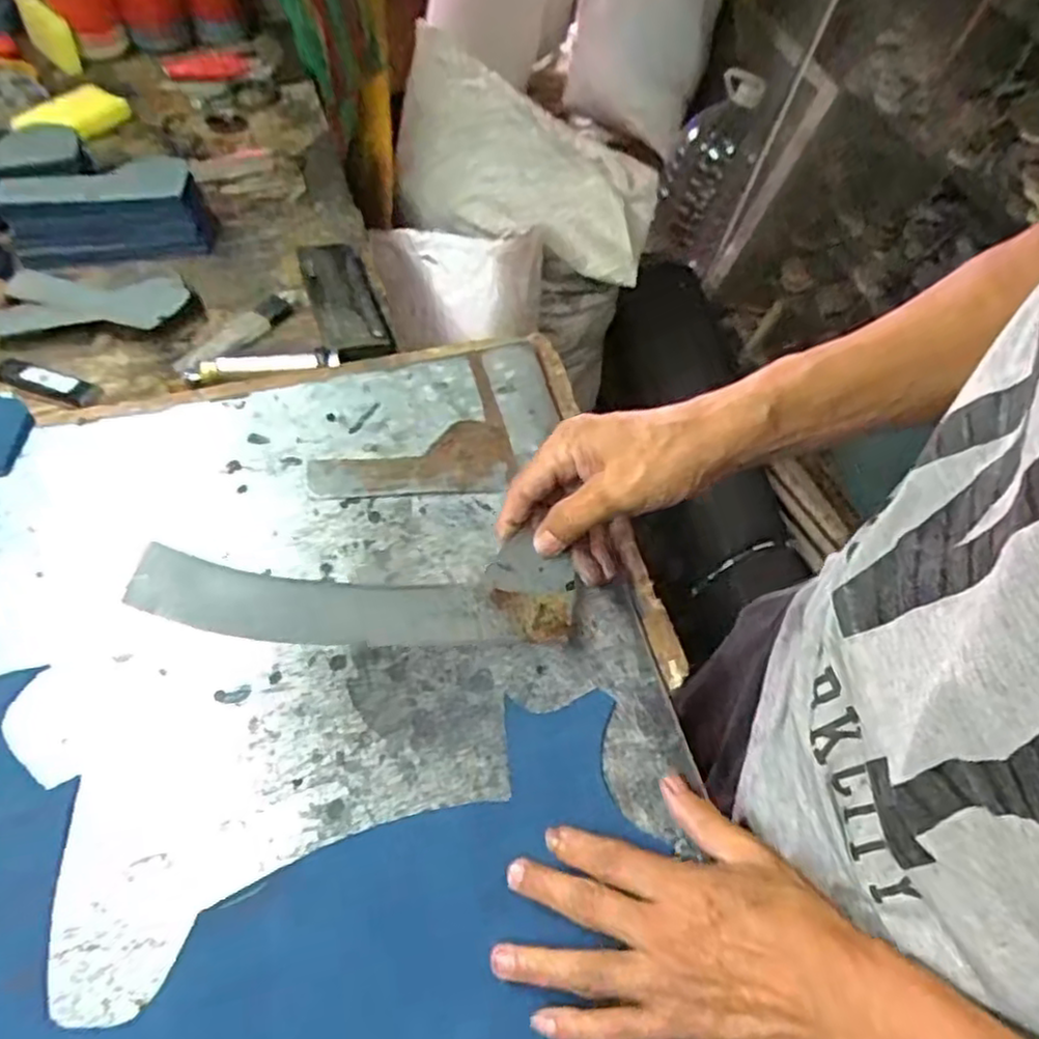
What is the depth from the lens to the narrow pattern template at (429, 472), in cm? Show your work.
Edge pixels: (306, 467), (511, 457)
Actual span parallel to the image plane ≈ 14.6 cm
Span in the image = √((511 - 306)² + (467 - 457)²) = 205 px
Focal length ≈ 730 px
Distance from the camera = focal length × actual span / span in the image = 730 × 14.6 / 205 = 52.0 cm
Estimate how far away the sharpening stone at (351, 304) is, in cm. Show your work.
Edge pixels: (327, 244), (363, 360)
Actual span parallel to the image plane ≈ 10.6 cm
Span in the image = √((363 - 327)² + (360 - 244)²) = 121 px
Distance from the camera = focal length × actual span / span in the image = 730 × 10.6 / 121 = 64.0 cm
